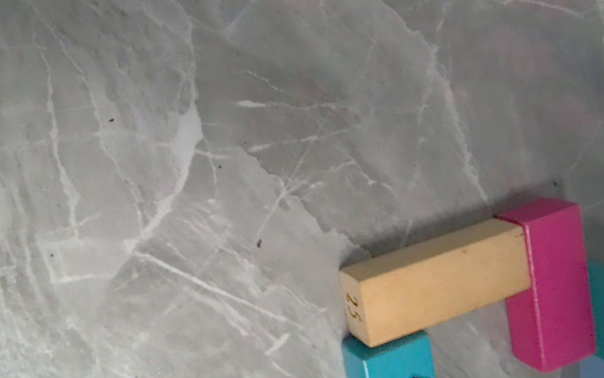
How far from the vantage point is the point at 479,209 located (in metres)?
0.236

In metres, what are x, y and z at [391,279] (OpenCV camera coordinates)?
(0.030, 0.030, 0.204)

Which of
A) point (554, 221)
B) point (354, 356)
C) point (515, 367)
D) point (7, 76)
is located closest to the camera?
point (7, 76)

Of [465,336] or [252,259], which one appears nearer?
[252,259]

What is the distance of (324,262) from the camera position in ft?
0.675

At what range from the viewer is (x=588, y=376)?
27.1 cm

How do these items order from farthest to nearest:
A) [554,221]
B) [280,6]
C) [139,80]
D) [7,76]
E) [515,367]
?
[515,367] > [554,221] > [280,6] > [139,80] > [7,76]

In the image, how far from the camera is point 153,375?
18.0 cm

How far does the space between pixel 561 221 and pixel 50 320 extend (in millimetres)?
203

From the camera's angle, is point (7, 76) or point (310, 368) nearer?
point (7, 76)

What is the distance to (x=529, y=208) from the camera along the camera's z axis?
0.241m

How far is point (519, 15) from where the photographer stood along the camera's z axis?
23.2 cm

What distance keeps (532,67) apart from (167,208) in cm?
16.8

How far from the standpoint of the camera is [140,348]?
0.578 ft

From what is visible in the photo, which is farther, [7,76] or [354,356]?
[354,356]

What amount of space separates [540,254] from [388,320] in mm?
71

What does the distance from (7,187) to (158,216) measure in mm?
52

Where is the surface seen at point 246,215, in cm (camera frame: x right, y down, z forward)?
(-2.2, 0.9, 18.8)

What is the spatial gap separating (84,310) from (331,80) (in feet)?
0.394

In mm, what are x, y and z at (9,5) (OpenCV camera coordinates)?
(-94, -55, 138)

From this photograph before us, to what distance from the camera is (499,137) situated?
236mm

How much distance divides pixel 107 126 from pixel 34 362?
0.079m

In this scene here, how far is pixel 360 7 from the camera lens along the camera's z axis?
19.7 cm
